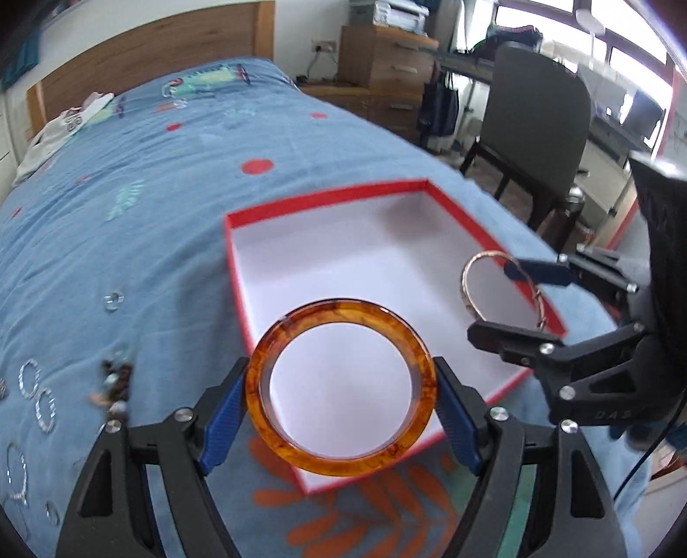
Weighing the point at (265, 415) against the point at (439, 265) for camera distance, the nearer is the point at (265, 415).
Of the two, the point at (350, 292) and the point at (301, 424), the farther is the point at (350, 292).
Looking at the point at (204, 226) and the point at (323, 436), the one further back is the point at (204, 226).
